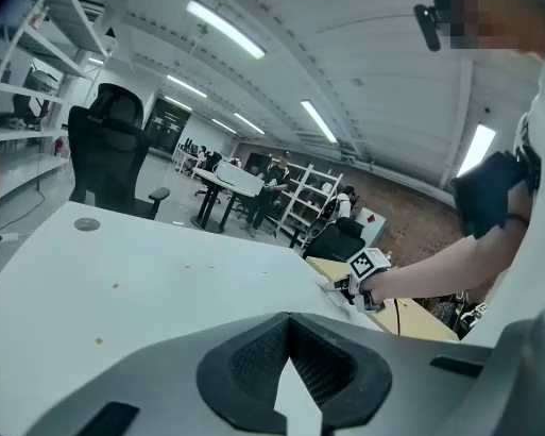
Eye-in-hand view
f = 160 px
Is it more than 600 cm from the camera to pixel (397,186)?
No.

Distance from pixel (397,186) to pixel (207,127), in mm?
About 6180 mm, straight-line.

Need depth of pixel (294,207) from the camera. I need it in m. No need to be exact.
Around 4.43 m.

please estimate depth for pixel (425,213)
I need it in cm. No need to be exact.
Pixel (425,213) sits about 254 cm away.

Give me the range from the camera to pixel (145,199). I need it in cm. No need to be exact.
224 cm, roughly.

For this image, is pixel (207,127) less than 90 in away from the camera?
No.

